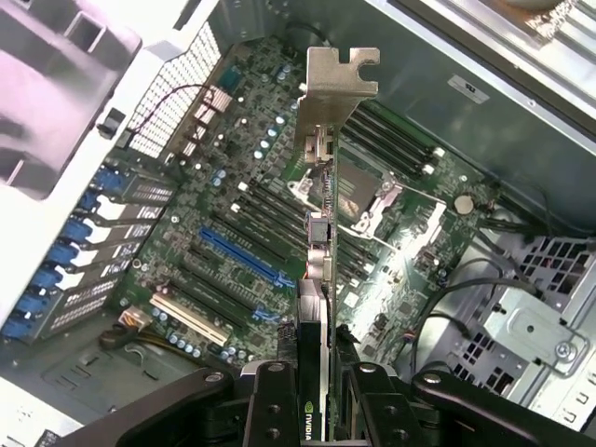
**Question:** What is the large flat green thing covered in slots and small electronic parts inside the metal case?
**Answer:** It is a computer motherboard.

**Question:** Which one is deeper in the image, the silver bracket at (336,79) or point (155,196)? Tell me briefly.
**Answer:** Point (155,196), I'd say.

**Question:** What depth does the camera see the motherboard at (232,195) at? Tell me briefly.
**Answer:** 37.2 cm from the camera.

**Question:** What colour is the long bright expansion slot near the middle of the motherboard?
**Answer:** The slot is blue.

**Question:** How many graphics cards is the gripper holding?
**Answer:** One

